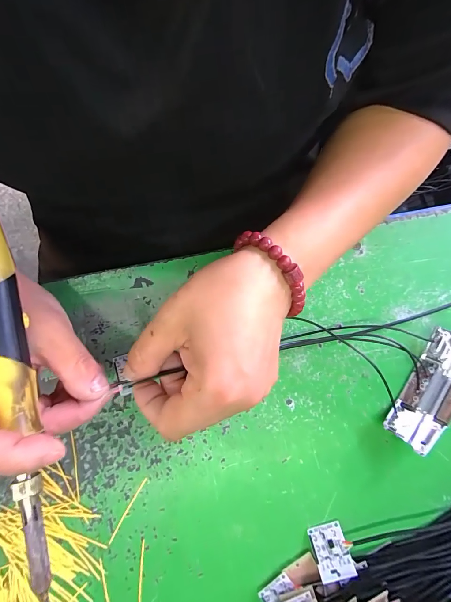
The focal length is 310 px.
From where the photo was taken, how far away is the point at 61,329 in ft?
0.584

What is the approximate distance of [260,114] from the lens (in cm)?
16.8

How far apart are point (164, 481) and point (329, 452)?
0.134m

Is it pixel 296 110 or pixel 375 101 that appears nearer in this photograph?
pixel 296 110

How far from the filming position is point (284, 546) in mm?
232

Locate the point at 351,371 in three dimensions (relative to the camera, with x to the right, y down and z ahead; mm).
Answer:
(106, 59, 258)

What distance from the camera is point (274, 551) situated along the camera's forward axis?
23.1 centimetres

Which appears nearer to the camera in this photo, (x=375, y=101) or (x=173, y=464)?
(x=375, y=101)

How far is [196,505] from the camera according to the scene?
9.40 inches

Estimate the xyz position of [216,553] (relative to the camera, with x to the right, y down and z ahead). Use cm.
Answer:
(-0.7, 19.2, 23.3)

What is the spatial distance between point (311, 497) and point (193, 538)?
0.096 m

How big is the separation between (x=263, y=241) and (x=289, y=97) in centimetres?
7.6

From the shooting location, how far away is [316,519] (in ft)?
0.776

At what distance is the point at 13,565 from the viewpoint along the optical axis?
0.230 metres

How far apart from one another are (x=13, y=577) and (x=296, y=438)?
0.237 m

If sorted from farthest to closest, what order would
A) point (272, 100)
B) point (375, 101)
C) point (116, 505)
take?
point (116, 505) > point (375, 101) > point (272, 100)

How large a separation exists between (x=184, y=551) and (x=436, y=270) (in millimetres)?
316

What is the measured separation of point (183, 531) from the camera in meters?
0.235

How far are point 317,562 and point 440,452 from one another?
12.9cm

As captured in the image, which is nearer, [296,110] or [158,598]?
[296,110]

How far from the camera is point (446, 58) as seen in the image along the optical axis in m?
0.175

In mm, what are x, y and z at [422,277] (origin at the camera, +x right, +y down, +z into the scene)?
(179, -21, 277)

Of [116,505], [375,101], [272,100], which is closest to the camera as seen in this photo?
[272,100]
